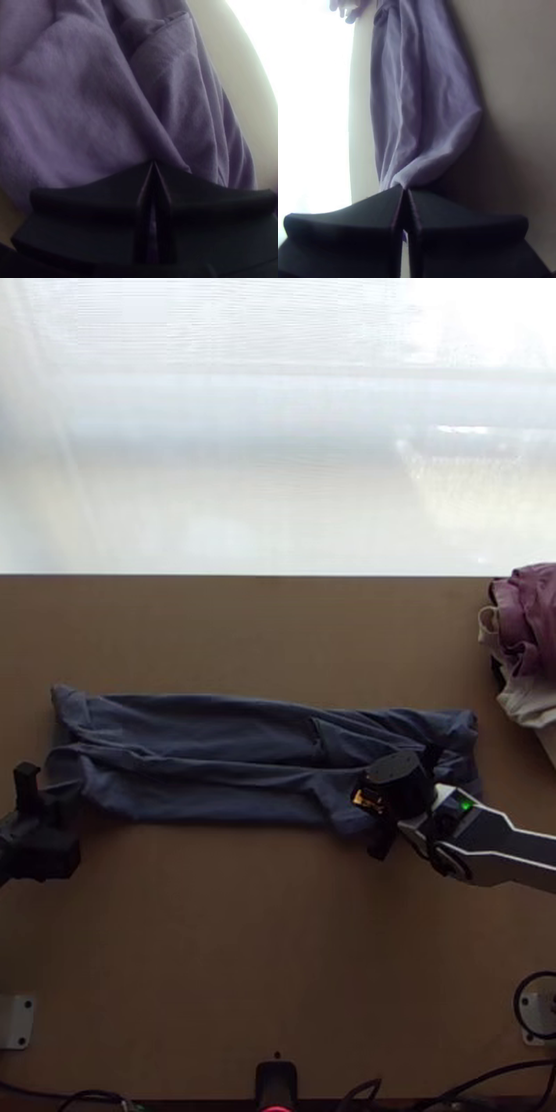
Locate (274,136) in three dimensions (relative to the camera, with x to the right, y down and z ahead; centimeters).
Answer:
(24.7, 0.3, 25.7)

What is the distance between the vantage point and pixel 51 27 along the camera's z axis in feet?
0.25

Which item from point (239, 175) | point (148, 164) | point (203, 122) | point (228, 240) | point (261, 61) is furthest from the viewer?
point (261, 61)

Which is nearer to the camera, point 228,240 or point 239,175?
point 228,240

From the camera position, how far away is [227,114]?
14.0 centimetres

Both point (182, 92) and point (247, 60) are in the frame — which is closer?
point (182, 92)

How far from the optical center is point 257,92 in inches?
9.50

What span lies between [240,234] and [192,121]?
0.276 ft

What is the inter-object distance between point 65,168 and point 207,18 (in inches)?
10.12

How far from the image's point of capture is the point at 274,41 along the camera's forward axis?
0.32 m

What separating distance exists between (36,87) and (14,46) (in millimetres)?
36

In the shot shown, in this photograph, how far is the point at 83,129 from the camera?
0.272 ft

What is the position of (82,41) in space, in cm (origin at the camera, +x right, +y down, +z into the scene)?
(-3.2, -5.2, 8.2)

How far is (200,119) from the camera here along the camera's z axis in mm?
111

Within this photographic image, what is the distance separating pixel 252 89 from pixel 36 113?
28.6 cm

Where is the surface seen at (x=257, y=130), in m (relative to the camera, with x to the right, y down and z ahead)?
(0.170, -0.008, 0.216)

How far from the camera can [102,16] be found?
91mm

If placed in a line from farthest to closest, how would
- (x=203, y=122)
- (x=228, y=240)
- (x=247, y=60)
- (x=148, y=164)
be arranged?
(x=247, y=60) > (x=203, y=122) > (x=148, y=164) > (x=228, y=240)

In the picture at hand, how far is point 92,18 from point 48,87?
52mm

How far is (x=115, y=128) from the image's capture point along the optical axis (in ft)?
0.30

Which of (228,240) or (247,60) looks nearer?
(228,240)

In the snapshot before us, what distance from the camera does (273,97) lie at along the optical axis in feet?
0.96

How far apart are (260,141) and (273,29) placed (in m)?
0.35
